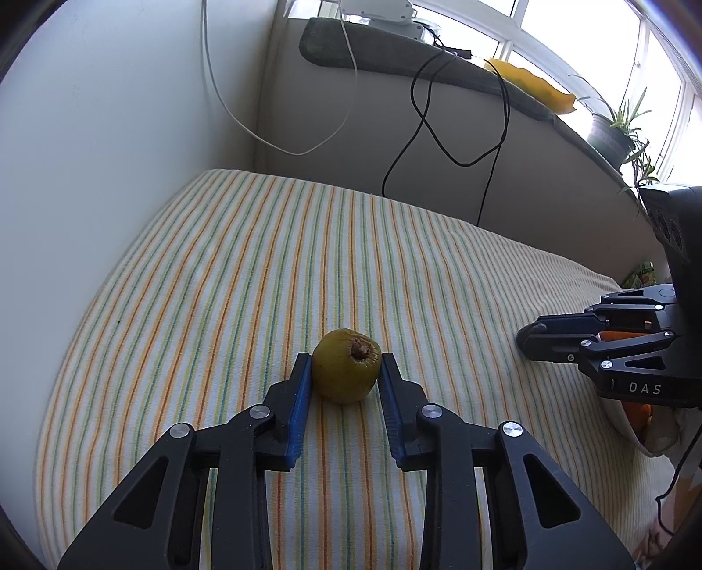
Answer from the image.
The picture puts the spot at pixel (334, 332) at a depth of 12 centimetres.
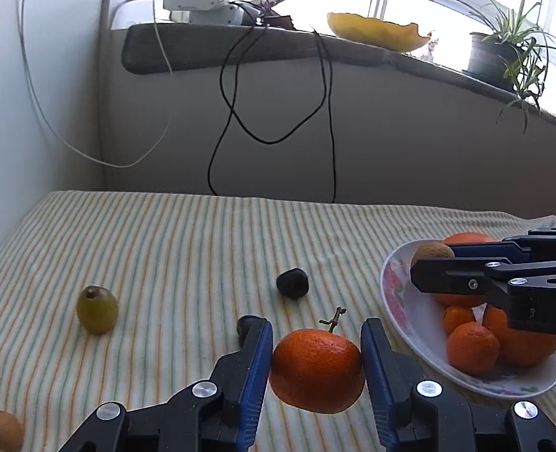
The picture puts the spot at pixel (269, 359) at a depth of 10 centimetres.
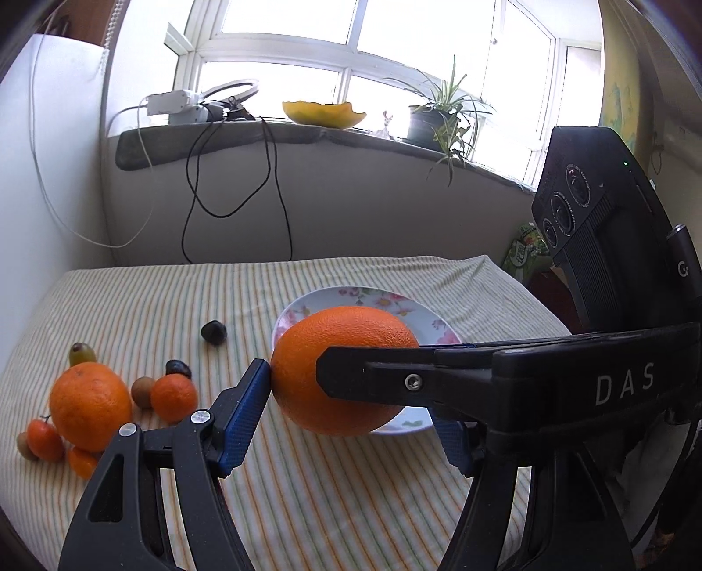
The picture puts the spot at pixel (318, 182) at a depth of 52 centimetres.
